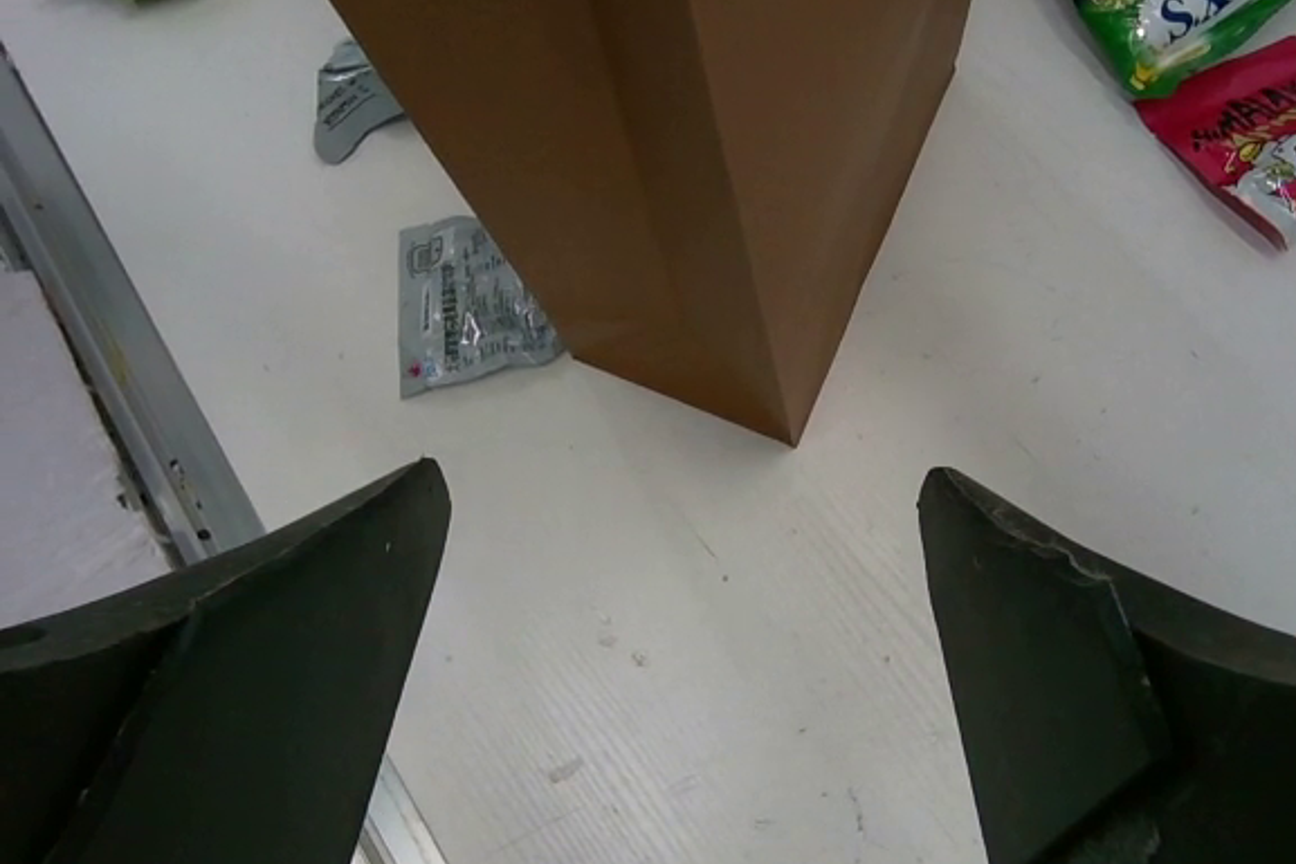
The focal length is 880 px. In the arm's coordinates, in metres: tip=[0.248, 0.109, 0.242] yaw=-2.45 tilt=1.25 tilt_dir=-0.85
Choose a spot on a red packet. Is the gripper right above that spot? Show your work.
Red packet: pixel (1270, 129)
Where the gripper would land: (751, 627)
Error right in the image ≈ 0.238 m
Error up in the image ≈ 0.215 m
Image right, in the arm's axes = (cos(yaw), sin(yaw)) = (cos(-2.45), sin(-2.45)) = (-0.770, -0.638)
Image up, in the arm's axes = (-sin(yaw), cos(yaw)) = (0.638, -0.770)
Move = error right × image right + error up × image up = 0.238 × (-0.770, -0.638) + 0.215 × (0.638, -0.770) = (-0.046, -0.317) m
New position = tip + move = (0.248, 0.109) + (-0.046, -0.317) = (0.202, -0.208) m
Length of the move = √((-0.046)² + (-0.317)²) = 0.320 m
Lined up (within 0.02 m)? 0.320 ≥ 0.02, so no
